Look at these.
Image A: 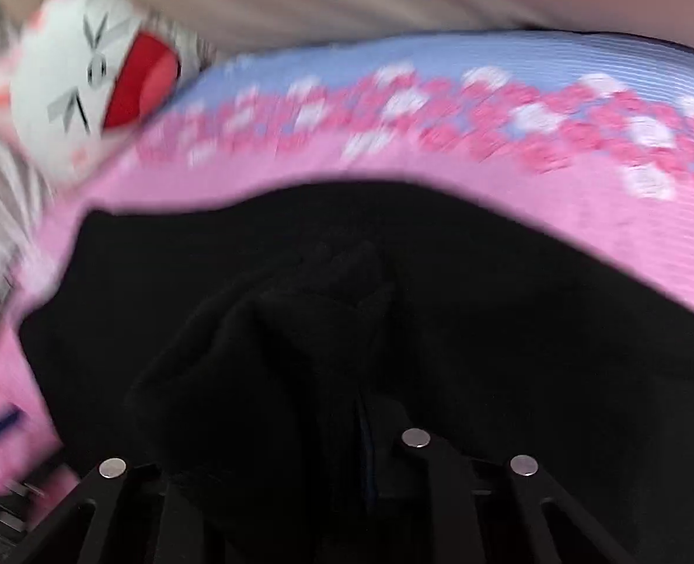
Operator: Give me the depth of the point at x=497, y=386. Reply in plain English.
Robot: Its depth is about 12.0cm.
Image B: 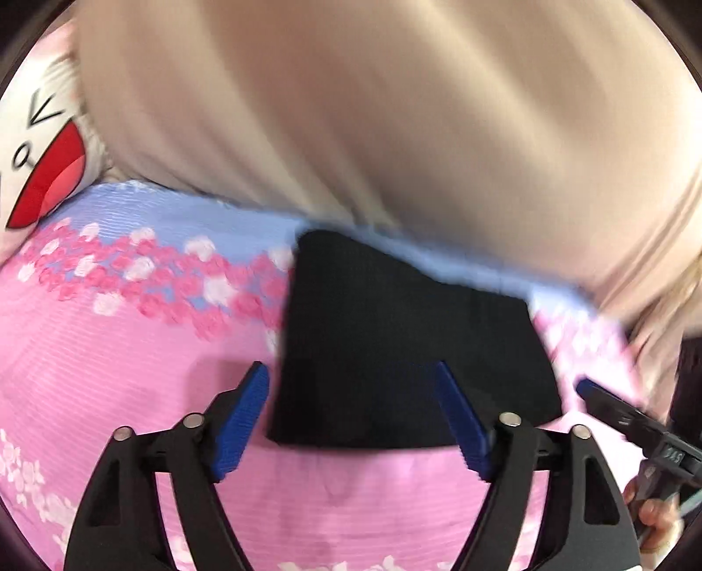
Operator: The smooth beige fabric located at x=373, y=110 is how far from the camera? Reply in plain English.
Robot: Roughly 19.3cm.
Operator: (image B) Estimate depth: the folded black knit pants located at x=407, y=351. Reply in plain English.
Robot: 19.6cm from the camera.
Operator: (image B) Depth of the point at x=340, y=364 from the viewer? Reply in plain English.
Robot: About 17.5cm.
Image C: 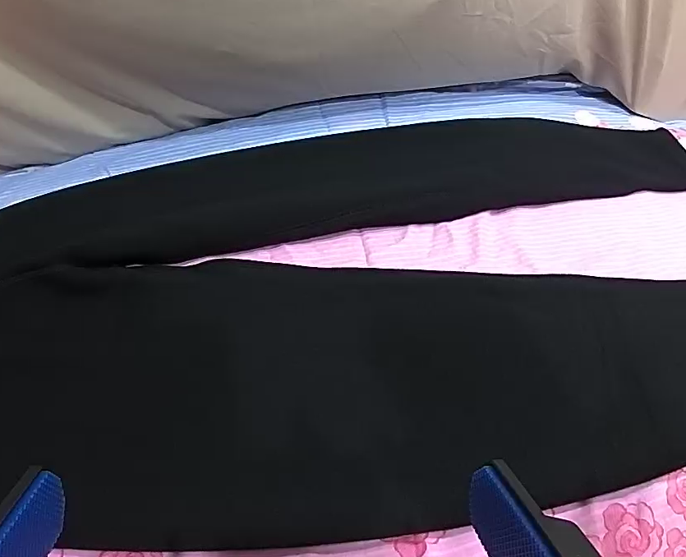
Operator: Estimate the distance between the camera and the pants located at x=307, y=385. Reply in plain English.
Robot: I'd estimate 26.9cm.
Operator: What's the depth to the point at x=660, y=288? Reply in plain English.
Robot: That's 32.2cm.
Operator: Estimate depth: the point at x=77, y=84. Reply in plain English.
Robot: Roughly 46.4cm from the viewpoint.
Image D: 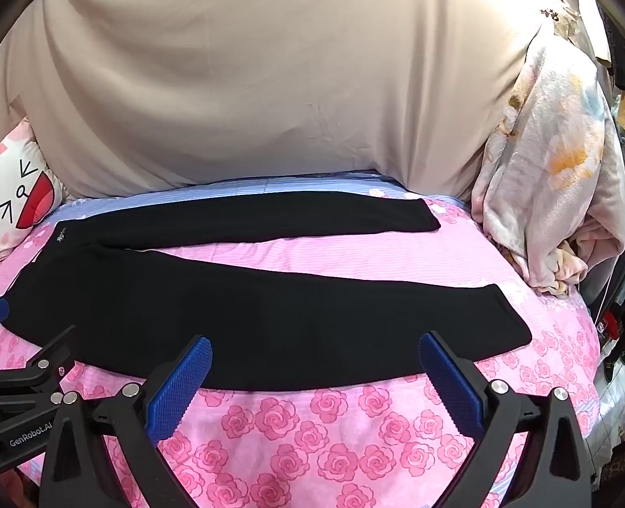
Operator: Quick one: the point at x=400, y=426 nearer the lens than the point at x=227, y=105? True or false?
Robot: true
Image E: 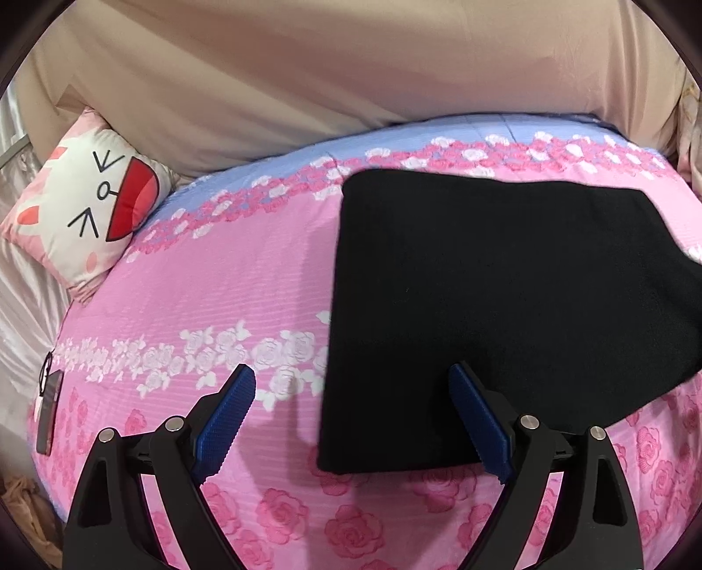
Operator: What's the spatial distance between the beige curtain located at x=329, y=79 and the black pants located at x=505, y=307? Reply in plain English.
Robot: Just about 38.5cm.
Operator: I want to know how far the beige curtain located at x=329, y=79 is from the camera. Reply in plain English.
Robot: Roughly 30.5cm.
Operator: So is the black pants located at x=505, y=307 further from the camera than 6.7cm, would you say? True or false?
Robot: true
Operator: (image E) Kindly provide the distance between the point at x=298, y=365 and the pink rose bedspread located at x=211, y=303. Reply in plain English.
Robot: Estimated: 12.3cm.
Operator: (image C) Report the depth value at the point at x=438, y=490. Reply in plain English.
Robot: Maybe 22.1cm.
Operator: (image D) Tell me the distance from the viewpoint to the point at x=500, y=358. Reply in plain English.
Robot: I'd say 22.4cm.
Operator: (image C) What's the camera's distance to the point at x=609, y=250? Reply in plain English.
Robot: About 36.9cm from the camera.
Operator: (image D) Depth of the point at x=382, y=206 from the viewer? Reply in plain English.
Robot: Roughly 49.2cm from the viewpoint.
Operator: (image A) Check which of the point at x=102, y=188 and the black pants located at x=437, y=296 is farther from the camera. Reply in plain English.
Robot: The farther one is the point at x=102, y=188.
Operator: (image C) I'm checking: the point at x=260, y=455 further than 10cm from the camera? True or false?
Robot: true
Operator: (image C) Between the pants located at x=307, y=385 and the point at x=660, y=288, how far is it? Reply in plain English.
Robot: I'd say 26.5cm.
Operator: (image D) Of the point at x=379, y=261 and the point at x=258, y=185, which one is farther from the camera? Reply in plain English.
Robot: The point at x=258, y=185 lies farther out.
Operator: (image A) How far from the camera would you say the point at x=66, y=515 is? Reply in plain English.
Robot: It's about 4.2cm away.
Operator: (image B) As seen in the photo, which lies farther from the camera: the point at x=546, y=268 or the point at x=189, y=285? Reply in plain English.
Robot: the point at x=546, y=268
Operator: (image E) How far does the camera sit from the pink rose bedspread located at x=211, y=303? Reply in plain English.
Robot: Roughly 23.4cm from the viewpoint.
